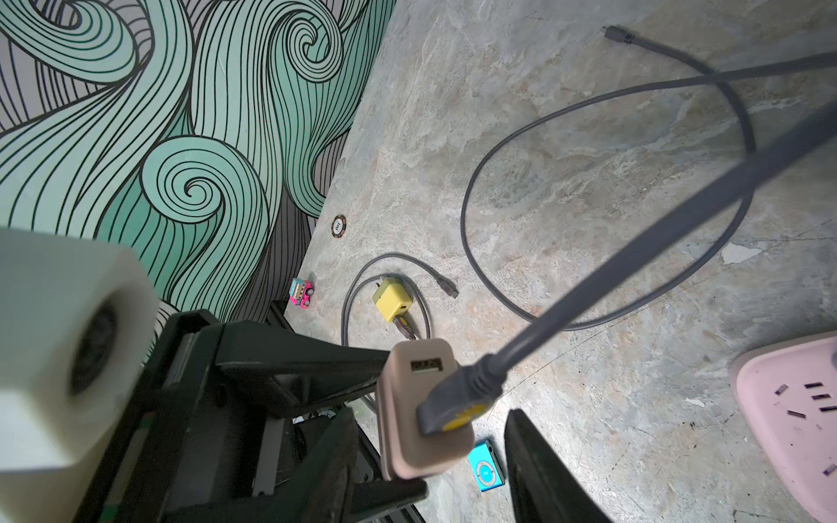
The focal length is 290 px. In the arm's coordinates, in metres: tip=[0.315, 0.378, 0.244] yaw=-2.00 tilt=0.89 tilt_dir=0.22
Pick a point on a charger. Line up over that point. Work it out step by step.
Charger: pixel (421, 407)
Going straight down, the gripper lands at: (427, 426)
Gap right in the image ≈ -0.002 m
Gap up in the image ≈ 0.006 m
Image right, in the arm's axes = (cos(yaw), sin(yaw)) = (cos(-2.00), sin(-2.00)) = (-0.416, -0.909)
Image up, in the arm's axes = (-sin(yaw), cos(yaw)) = (0.909, -0.416)
Move = gap right × image right + gap up × image up = -0.002 × (-0.416, -0.909) + 0.006 × (0.909, -0.416) = (0.006, -0.001) m
New position = tip + move = (0.315, 0.378) + (0.006, -0.001) = (0.321, 0.377) m
Length of the move = √(0.006² + (-0.001)²) = 0.006 m
Lined up to begin with (within 0.02 m)? 0.006 < 0.02, so yes
